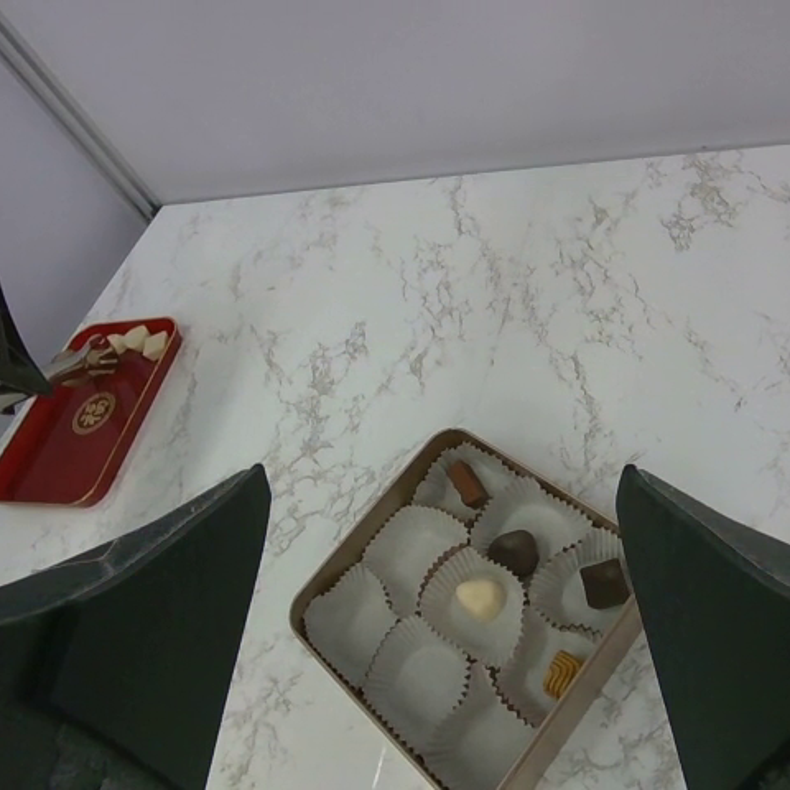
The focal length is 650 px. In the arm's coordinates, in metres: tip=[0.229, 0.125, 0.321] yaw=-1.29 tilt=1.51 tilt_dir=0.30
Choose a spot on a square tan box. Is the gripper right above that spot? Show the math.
Square tan box: at (566, 715)
Where the gripper would land: (614, 725)
Error right in the picture ≈ -0.022 m
Error up in the picture ≈ 0.001 m
Picture right, in the arm's axes = (cos(yaw), sin(yaw)) = (cos(-1.29), sin(-1.29)) = (0.277, -0.961)
Picture up, in the arm's axes = (-sin(yaw), cos(yaw)) = (0.961, 0.277)
Move = error right × picture right + error up × picture up = -0.022 × (0.277, -0.961) + 0.001 × (0.961, 0.277) = (-0.005, 0.021) m
New position = tip + move = (0.229, 0.125) + (-0.005, 0.021) = (0.224, 0.146) m
Distance to move = √((-0.005)² + 0.021²) = 0.022 m
Lined up (within 0.02 m)? 0.022 ≥ 0.02, so no
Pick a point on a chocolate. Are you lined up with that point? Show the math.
Chocolate: at (606, 588)
Where the gripper would land: (614, 725)
Error right in the picture ≈ 0.010 m
Error up in the picture ≈ 0.076 m
Picture right, in the arm's axes = (cos(yaw), sin(yaw)) = (cos(-1.29), sin(-1.29)) = (0.277, -0.961)
Picture up, in the arm's axes = (-sin(yaw), cos(yaw)) = (0.961, 0.277)
Move = error right × picture right + error up × picture up = 0.010 × (0.277, -0.961) + 0.076 × (0.961, 0.277) = (0.076, 0.011) m
New position = tip + move = (0.229, 0.125) + (0.076, 0.011) = (0.305, 0.136) m
Distance to move = √(0.076² + 0.011²) = 0.077 m
Lined up (within 0.02 m)? 0.077 ≥ 0.02, so no
